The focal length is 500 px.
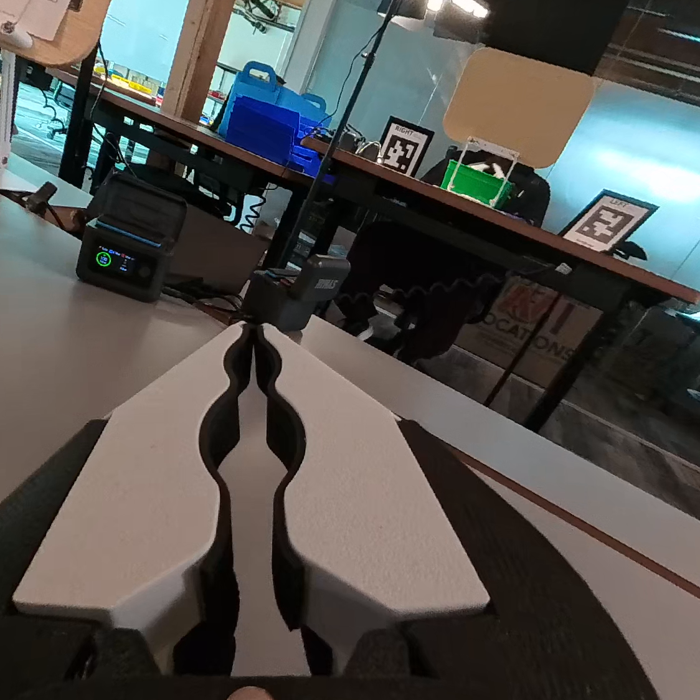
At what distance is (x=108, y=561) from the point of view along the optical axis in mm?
63

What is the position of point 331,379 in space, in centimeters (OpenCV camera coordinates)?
(-0.5, 0.7, 11.0)

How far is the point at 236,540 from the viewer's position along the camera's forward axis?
0.739ft

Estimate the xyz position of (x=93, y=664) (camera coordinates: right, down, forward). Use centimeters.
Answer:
(-3.0, 3.7, 5.3)

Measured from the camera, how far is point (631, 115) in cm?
347.6

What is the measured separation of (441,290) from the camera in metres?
1.679

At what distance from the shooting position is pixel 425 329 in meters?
2.102

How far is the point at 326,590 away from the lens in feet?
0.221

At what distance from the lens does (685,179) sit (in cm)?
345.8

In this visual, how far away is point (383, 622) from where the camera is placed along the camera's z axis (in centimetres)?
6.4

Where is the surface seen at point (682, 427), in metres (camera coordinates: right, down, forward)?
(2.091, 0.532, 3.757)

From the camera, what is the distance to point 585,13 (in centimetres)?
136.9
